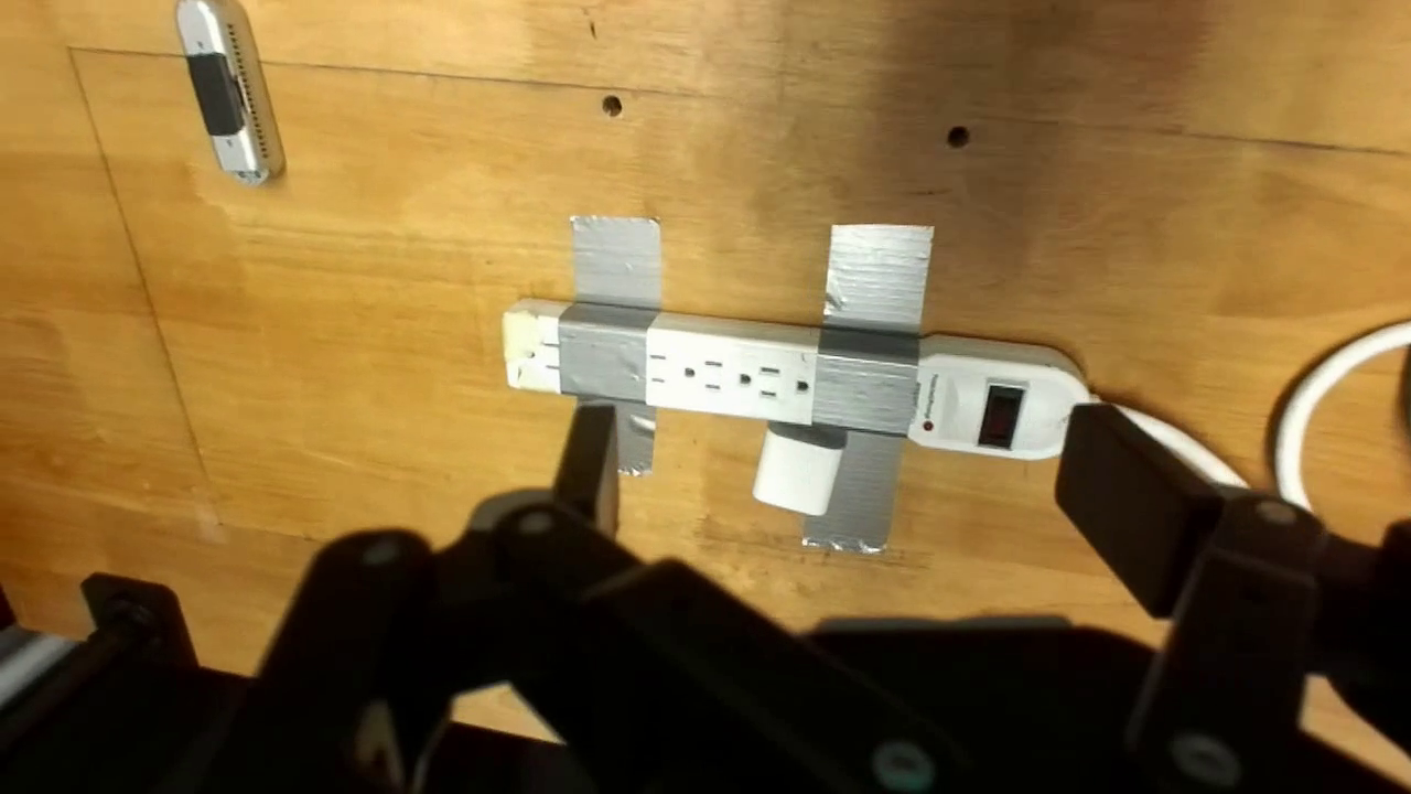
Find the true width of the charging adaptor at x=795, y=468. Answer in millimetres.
40 millimetres
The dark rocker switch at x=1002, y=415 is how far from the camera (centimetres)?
37.4 centimetres
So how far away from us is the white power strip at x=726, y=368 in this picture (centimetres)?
40.1 centimetres
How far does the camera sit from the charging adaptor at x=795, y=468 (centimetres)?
41.9 centimetres
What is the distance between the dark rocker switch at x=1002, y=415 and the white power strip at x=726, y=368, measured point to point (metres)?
0.132 metres
